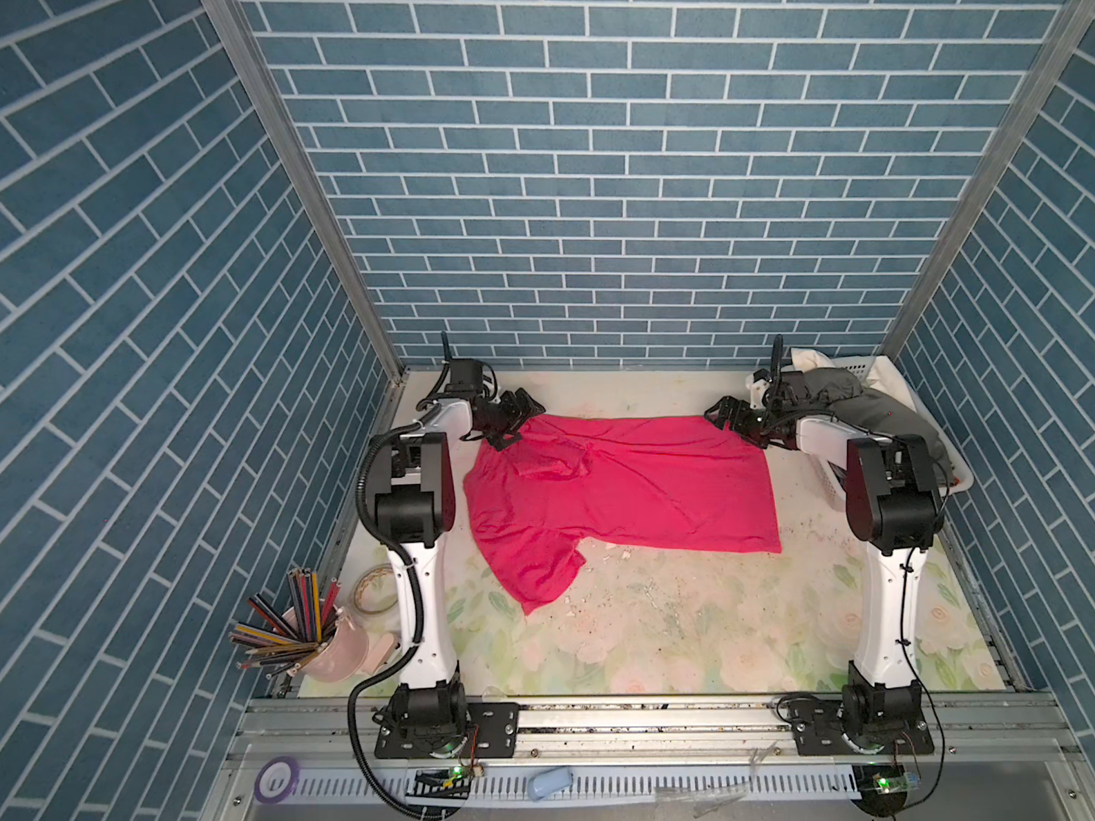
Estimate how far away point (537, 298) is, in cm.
111.7
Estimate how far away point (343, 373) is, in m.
1.054
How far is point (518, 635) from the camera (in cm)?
84.6
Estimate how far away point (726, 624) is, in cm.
85.8
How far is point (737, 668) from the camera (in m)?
0.814
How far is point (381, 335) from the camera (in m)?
1.163
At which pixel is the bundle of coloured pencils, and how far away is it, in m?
(312, 619), 0.761 m
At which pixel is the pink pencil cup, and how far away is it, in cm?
(342, 658), 79.2 cm
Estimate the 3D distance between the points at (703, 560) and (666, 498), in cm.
14.1
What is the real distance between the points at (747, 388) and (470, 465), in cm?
59.3
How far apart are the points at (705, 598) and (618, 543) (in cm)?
18.0
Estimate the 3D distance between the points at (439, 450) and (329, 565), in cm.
53.8
